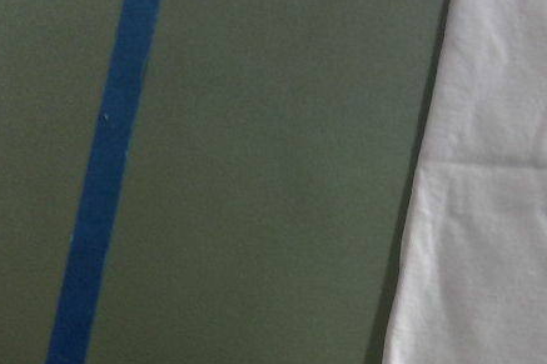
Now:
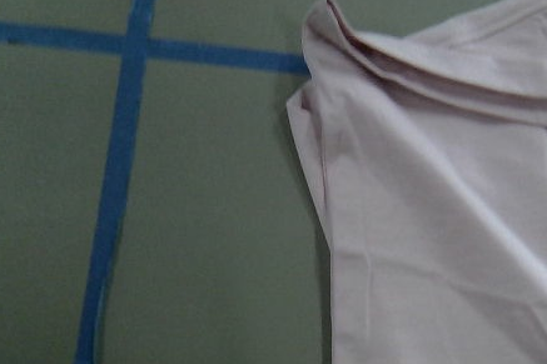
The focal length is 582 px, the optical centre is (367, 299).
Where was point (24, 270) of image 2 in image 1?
out of view
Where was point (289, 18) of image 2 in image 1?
out of view
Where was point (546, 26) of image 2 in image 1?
out of view
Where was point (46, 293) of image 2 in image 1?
out of view
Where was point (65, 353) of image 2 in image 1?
out of view
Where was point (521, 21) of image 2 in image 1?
out of view
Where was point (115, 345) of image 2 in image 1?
out of view
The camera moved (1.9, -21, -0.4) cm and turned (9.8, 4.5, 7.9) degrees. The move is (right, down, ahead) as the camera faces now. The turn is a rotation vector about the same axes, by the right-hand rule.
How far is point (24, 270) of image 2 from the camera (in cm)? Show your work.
Same point in image 1: out of view, so can't triangulate
Depth by eye ≈ 21.5 cm
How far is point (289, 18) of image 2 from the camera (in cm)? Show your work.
Same point in image 1: out of view, so can't triangulate
Depth by eye ≈ 25.8 cm
